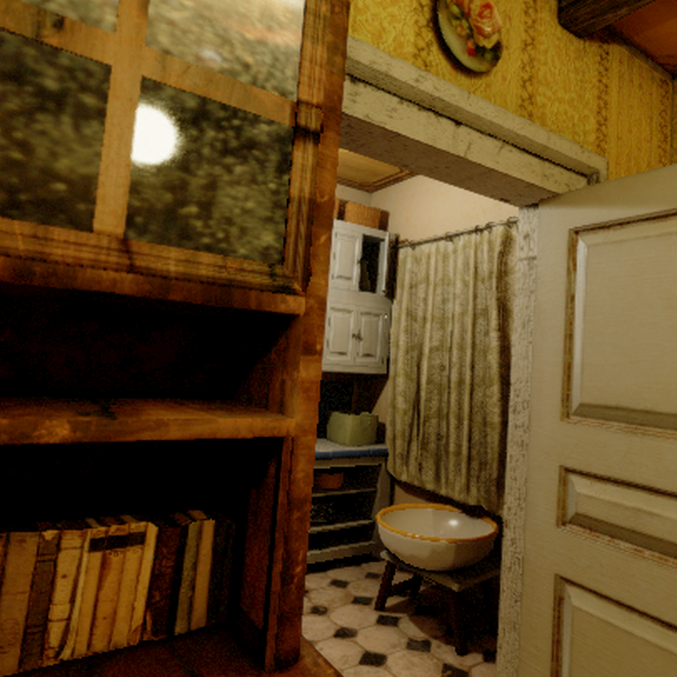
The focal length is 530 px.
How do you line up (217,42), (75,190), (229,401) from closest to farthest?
(75,190) → (217,42) → (229,401)

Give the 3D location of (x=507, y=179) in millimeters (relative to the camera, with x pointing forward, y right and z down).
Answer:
(1800, 598, -561)

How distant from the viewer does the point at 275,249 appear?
0.88 meters

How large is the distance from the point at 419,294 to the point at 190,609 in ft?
9.66

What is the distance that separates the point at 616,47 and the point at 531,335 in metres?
1.33

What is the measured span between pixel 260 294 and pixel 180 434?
240mm

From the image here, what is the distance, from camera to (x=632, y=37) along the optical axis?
2.14 m

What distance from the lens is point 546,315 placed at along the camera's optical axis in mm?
1915

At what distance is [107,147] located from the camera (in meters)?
0.75

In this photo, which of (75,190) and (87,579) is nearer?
(75,190)

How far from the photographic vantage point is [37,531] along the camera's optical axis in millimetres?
882

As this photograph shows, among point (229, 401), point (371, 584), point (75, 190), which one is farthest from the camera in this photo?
point (371, 584)

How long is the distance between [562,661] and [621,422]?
0.84 meters

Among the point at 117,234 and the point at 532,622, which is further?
the point at 532,622

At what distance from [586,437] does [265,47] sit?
1525 mm

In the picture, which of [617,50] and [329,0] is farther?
[617,50]

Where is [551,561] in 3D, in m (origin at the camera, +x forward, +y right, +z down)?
(1.83, 0.75, 0.77)

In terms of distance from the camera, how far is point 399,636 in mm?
2904

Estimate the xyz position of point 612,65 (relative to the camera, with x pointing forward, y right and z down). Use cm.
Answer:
(213, 118, -117)

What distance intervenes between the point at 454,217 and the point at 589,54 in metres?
1.67

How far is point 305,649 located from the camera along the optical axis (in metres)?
0.95

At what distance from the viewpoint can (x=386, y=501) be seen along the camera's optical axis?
398 centimetres

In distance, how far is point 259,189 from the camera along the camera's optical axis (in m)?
0.86
